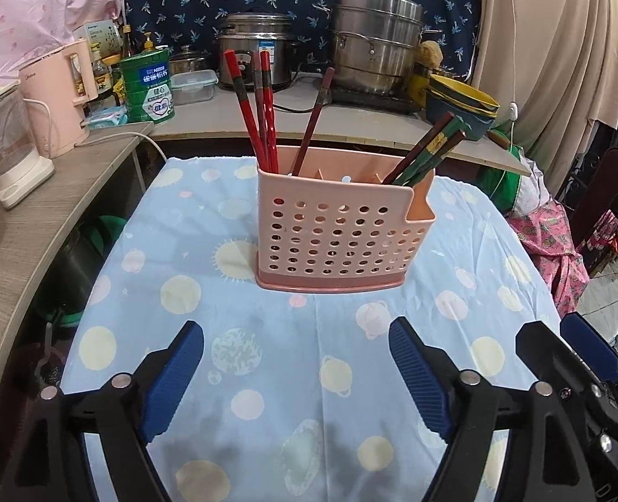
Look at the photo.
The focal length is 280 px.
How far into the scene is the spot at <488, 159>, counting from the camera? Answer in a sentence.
The spot at <488, 159> sits 25.2 in from the camera.
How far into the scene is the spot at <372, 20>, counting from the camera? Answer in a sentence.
The spot at <372, 20> sits 21.6 in from the camera.
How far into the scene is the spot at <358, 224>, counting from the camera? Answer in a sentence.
The spot at <358, 224> sits 10.2 in from the camera.
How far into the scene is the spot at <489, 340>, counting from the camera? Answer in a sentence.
The spot at <489, 340> sits 11.5 in from the camera.
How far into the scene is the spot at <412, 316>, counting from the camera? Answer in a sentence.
The spot at <412, 316> sits 12.3 in from the camera.
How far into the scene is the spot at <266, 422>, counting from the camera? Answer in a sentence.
The spot at <266, 422> sits 8.6 in from the camera.
